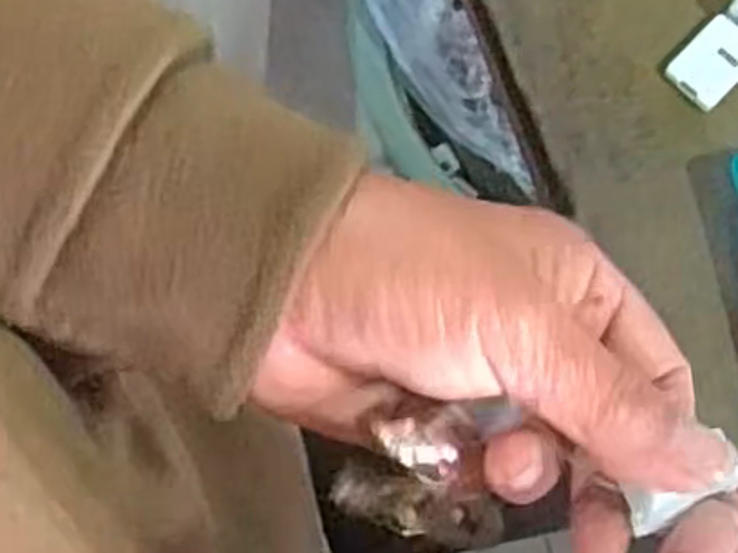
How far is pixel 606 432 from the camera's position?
0.248 metres

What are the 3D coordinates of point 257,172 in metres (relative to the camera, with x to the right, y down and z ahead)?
(-0.024, -0.023, 0.251)

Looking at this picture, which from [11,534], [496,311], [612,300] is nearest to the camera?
[11,534]

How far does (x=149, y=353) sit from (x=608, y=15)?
0.595 ft

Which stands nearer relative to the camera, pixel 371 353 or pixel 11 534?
pixel 11 534

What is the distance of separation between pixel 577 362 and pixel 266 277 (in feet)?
0.228

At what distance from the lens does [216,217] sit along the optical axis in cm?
24.7

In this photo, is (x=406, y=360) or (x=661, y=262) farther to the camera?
(x=661, y=262)

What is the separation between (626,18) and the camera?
0.353 metres

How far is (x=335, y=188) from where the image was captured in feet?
0.805

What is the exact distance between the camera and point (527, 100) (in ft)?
1.150

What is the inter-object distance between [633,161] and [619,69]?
30mm

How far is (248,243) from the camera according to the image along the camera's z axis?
24.6 cm

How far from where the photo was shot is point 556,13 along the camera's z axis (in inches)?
13.82

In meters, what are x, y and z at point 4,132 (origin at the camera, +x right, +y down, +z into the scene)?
(-0.079, -0.031, 0.249)

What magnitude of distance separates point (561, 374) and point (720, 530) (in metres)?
0.053

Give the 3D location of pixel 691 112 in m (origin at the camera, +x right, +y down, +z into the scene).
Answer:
(0.100, -0.051, 0.349)

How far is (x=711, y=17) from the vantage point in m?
0.348

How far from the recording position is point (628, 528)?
0.263 meters

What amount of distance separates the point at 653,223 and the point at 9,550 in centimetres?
21.3

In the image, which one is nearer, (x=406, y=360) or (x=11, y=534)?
(x=11, y=534)

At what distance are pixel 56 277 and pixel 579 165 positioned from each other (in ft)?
0.542

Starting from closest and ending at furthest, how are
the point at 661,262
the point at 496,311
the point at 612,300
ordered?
the point at 496,311 < the point at 612,300 < the point at 661,262
